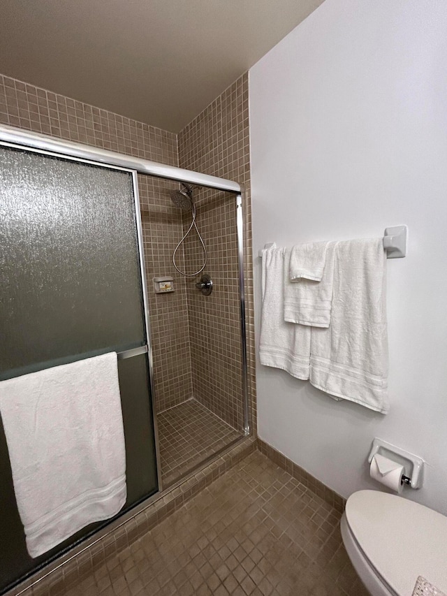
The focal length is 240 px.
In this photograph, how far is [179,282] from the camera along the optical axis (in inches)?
81.2

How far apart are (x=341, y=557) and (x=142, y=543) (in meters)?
0.85

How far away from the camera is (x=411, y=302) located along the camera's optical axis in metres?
0.85

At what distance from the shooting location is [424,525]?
716 mm

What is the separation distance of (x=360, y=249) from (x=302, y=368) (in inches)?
22.9

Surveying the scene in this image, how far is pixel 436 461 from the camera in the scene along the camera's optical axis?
84cm

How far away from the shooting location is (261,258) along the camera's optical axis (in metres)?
1.38

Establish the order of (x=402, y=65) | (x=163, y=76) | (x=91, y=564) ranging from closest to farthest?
1. (x=402, y=65)
2. (x=91, y=564)
3. (x=163, y=76)

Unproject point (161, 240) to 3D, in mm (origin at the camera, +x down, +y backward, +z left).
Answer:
(-461, -1946, 498)

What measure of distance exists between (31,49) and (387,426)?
89.8 inches

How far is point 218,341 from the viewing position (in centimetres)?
180

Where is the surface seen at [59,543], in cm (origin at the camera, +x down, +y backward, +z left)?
(95, -94, 64)

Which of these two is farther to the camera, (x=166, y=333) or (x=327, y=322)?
(x=166, y=333)

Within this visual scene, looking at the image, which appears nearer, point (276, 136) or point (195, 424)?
point (276, 136)

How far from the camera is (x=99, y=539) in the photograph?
102cm

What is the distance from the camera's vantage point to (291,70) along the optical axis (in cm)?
112

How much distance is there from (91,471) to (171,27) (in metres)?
1.89

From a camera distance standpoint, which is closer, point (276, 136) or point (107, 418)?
point (107, 418)

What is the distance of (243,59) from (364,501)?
1.99m

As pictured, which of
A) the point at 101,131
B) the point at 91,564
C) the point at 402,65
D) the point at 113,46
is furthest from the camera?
the point at 101,131

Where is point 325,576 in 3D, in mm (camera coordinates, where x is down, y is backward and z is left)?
(1066, -927, -392)

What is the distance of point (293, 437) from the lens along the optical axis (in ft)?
4.40

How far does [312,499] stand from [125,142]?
247cm
